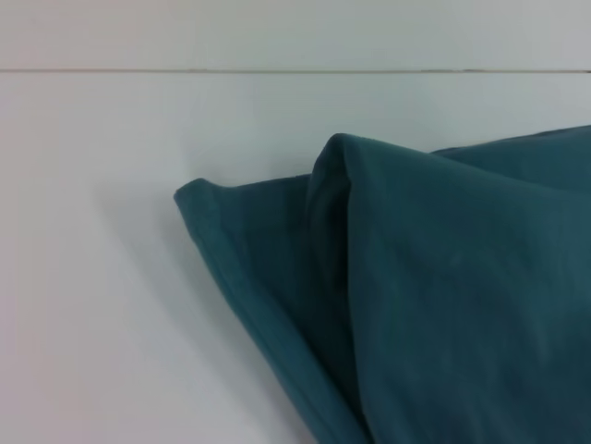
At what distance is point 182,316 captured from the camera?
21.6cm

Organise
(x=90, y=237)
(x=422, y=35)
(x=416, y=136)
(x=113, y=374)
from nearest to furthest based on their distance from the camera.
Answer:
1. (x=113, y=374)
2. (x=90, y=237)
3. (x=416, y=136)
4. (x=422, y=35)

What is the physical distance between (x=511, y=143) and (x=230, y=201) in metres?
0.17

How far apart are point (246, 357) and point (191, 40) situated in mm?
174

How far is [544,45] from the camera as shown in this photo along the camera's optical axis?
1.294ft

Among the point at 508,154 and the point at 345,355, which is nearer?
the point at 345,355

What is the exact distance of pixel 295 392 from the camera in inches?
8.26

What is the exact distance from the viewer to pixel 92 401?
0.19 m

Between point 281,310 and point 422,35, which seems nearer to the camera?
point 281,310

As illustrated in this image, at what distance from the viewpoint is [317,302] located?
23.5cm

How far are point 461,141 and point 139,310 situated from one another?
200mm

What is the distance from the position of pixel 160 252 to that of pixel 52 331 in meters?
0.05

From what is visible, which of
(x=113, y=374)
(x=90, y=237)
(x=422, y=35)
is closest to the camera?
(x=113, y=374)

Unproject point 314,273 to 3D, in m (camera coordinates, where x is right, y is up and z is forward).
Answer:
(0.011, -0.020, 0.242)

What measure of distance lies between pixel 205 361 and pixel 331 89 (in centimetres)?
16.9

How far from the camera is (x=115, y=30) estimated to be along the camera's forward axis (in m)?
0.29

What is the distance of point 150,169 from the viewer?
24.8 centimetres

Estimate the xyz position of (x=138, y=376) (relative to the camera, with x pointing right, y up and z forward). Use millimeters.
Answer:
(-53, -53, 200)

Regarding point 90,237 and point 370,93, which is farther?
point 370,93

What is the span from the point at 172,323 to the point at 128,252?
3.5cm

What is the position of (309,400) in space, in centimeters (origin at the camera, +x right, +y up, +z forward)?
(0.7, -6.5, 21.0)

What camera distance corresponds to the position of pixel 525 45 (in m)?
0.39

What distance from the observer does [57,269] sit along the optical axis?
0.21 meters
